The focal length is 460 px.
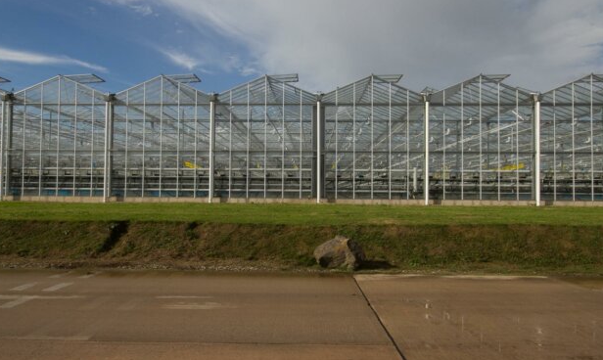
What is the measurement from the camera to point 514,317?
745 cm

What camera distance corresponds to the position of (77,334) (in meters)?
6.34

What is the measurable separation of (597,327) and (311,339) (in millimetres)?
4356

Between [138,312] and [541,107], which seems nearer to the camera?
[138,312]

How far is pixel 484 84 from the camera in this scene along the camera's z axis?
3285 cm

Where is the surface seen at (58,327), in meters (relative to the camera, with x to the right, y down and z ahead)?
(-3.56, 2.16, 6.65)

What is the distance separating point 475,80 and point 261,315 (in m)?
30.0

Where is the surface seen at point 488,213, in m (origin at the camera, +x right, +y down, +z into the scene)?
(8.56, 1.55, 21.03)

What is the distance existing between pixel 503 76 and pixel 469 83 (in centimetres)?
230

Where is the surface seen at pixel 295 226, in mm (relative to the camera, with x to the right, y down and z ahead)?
(-219, 1573, 15467)

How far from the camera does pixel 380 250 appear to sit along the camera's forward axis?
14124mm

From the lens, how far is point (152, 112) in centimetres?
3390

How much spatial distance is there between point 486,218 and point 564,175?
18711mm

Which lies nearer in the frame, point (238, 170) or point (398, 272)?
point (398, 272)

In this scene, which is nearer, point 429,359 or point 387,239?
point 429,359

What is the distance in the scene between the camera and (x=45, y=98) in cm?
3440

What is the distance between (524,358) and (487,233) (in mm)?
9887

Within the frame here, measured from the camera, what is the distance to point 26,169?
3449cm

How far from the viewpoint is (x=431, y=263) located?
1310 centimetres

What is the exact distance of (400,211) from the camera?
22.2 metres

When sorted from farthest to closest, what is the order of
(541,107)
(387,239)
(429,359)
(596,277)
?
(541,107), (387,239), (596,277), (429,359)

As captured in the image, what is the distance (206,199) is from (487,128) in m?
20.8

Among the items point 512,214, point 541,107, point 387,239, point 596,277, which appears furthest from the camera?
point 541,107
